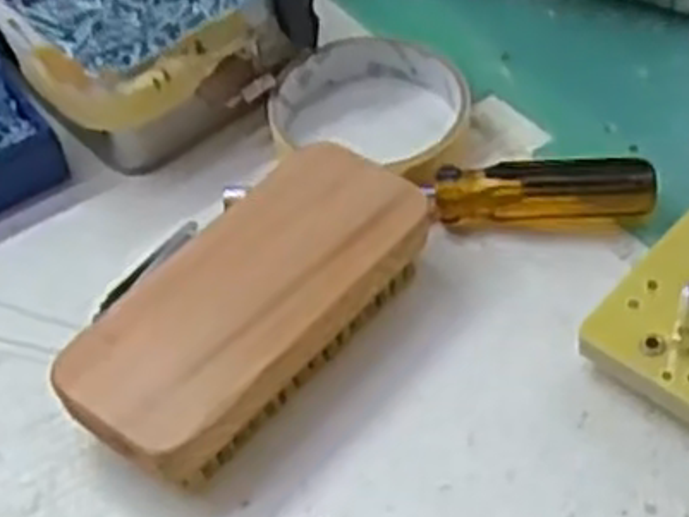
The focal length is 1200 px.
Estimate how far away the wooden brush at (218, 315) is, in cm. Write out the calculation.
Opposite edges: (103, 442), (384, 168)
Actual span parallel to the image plane: about 14.0 cm
Span in pixels = sqrt((384 - 103)^2 + (442 - 168)^2) = 392 px
Depth = focal length * actual span / span in pixels = 1200 * 14.0 / 392 = 42.9 cm
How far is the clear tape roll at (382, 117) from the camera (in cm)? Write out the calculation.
Opposite edges: (267, 108), (470, 108)
Actual span parallel to the image plane: about 8.5 cm
Span in pixels = 470 - 267 = 203 px
Depth = focal length * actual span / span in pixels = 1200 * 8.5 / 203 = 50.2 cm
